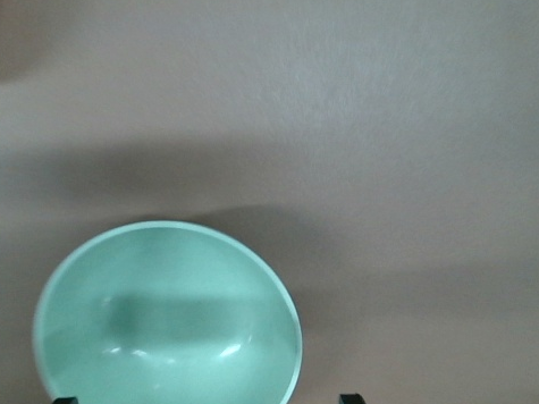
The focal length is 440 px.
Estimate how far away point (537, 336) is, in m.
0.28
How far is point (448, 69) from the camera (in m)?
0.24
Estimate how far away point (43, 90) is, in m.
0.24
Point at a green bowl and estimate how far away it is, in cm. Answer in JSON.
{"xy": [167, 325], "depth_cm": 27.7}
